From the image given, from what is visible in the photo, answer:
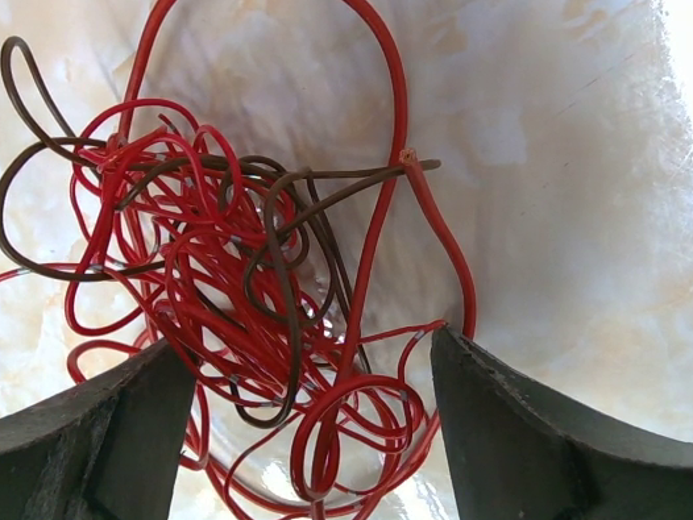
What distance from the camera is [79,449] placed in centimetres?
7.3

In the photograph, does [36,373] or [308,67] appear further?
[36,373]

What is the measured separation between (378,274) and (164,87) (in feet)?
0.274

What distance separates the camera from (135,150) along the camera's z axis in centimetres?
13.8

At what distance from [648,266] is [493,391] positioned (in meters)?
0.057

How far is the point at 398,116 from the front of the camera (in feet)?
0.423

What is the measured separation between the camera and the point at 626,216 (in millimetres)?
122

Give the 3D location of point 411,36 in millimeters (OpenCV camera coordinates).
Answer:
(15, -53, 122)

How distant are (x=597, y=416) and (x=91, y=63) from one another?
0.163 m

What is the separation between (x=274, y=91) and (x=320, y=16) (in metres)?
0.023

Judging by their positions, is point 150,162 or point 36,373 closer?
point 150,162

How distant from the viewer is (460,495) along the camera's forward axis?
0.392 feet

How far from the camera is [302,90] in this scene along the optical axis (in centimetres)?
13.6

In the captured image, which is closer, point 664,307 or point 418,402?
point 664,307

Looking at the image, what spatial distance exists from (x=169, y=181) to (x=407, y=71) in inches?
2.91

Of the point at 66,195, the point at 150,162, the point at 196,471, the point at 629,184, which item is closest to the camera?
the point at 629,184

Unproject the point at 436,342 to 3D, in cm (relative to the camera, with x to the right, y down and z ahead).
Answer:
(2.5, 2.3, 14.3)

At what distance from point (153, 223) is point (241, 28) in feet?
0.205

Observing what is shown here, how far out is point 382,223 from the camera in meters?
0.140

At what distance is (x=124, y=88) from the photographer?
155mm

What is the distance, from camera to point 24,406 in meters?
0.249

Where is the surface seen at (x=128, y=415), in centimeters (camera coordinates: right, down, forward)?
(-4.0, 2.8, 9.2)

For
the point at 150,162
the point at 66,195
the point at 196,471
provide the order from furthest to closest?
the point at 196,471 → the point at 66,195 → the point at 150,162
